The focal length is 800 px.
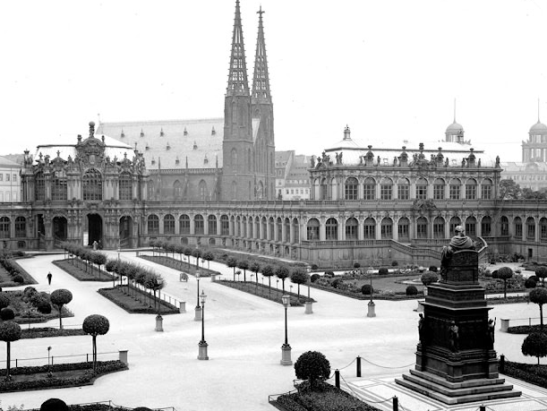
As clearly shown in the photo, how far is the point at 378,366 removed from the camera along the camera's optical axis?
40.5 meters

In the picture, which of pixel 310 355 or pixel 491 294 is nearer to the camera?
pixel 310 355

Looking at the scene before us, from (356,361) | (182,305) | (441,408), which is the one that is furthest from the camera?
(182,305)

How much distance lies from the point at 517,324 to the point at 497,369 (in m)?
19.8

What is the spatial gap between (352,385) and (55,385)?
1381 cm

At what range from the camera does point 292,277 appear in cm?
6497

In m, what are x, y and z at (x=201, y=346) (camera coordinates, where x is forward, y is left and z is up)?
(42.72, 3.85, -7.55)

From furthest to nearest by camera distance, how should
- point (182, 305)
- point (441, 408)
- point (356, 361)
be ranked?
point (182, 305)
point (356, 361)
point (441, 408)

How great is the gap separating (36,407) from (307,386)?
11612 millimetres

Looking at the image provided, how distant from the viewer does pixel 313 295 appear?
6824 cm

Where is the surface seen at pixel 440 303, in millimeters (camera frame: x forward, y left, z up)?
(34748, -7299, -4294)

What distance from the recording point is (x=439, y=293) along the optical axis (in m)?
35.1

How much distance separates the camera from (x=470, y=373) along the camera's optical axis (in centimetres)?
3417

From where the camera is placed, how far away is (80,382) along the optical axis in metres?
37.4

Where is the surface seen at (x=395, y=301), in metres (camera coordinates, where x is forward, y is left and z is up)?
(65.03, -9.94, -7.82)

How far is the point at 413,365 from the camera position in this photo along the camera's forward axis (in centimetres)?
4017

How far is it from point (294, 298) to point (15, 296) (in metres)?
23.2

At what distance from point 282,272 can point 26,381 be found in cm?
3301

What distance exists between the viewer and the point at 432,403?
109ft

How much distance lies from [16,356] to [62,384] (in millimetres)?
7389

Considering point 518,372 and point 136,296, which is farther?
point 136,296

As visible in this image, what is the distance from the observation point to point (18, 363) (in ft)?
137

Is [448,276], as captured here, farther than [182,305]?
No
